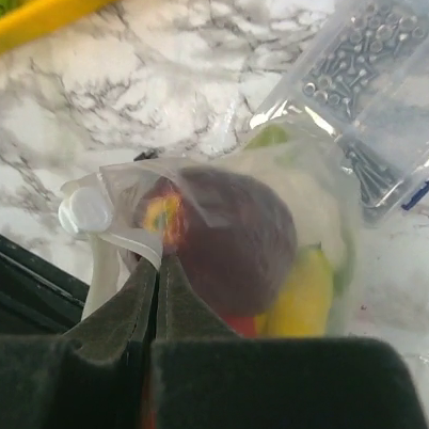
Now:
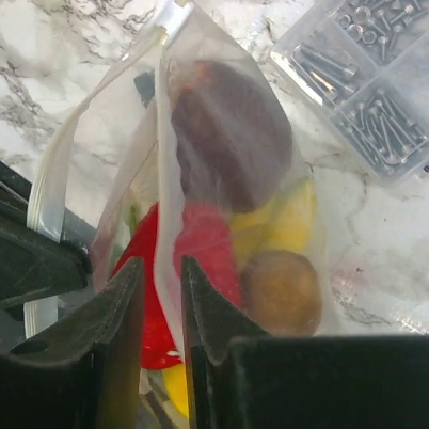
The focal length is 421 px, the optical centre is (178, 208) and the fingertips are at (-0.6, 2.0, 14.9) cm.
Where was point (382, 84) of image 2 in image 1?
[352, 138]
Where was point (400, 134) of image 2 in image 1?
[376, 179]
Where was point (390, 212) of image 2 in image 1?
[381, 251]
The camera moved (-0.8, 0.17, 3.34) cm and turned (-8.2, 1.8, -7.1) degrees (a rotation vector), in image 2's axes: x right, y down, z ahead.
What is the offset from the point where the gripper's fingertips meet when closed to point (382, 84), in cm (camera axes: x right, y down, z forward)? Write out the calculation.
In image 1: (352, 138)
Lens distortion: small
Corrected for the turn = (352, 138) rotated by (8.2, -1.8, 7.1) degrees = (353, 98)
Disparity in x = 353 - 382 = -29 px
Pixels from centre = 353 - 178 = 175 px
Depth = (focal length · move right - pixels from centre · move ahead) / disparity = (421 · (-0.8) - 175 · 3.34) / (-29) = (-336.8 - 584.5) / (-29) = -921.3 / (-29) = 31.8 cm
Right of the camera ≈ 15.6 cm
Down from the camera ≈ -9.4 cm
From the fingertips = (right, down, depth) - fingertips = (15.6, -9.4, 31.8) - (-0.6, 2.0, 14.9) = (16.2, -11.4, 16.9) cm
Between the fingers? no
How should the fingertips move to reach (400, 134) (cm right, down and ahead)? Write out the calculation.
In image 1: (376, 179)
Lens distortion: small
Corrected for the turn = (376, 179) rotated by (8.2, -1.8, 7.1) degrees = (369, 143)
Disparity in x = 369 - 400 = -31 px
Pixels from centre = 369 - 178 = 191 px
Depth = (focal length · move right - pixels from centre · move ahead) / disparity = (421 · (-0.8) - 191 · 3.34) / (-31) = (-336.8 - 637.94) / (-31) = -974.74 / (-31) = 31.4 cm
Right of the camera ≈ 16.7 cm
Down from the camera ≈ -5.5 cm
From the fingertips = (right, down, depth) - fingertips = (16.7, -5.5, 31.4) - (-0.6, 2.0, 14.9) = (17.3, -7.5, 16.5) cm
Between the fingers? no
